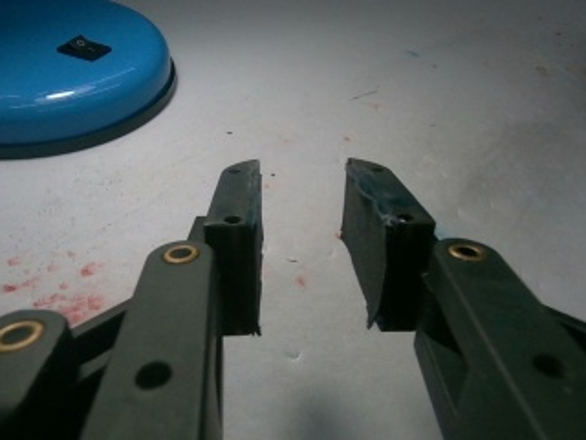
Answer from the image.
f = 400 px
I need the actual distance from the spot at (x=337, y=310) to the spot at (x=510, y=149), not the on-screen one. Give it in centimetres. Around 16.0 centimeters.
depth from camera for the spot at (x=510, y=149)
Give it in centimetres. Around 23.5 centimeters.
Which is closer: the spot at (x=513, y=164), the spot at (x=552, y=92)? The spot at (x=513, y=164).
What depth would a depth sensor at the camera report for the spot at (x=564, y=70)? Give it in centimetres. Around 32.6 centimeters.
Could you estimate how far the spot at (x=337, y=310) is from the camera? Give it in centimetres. Around 14.6 centimeters.
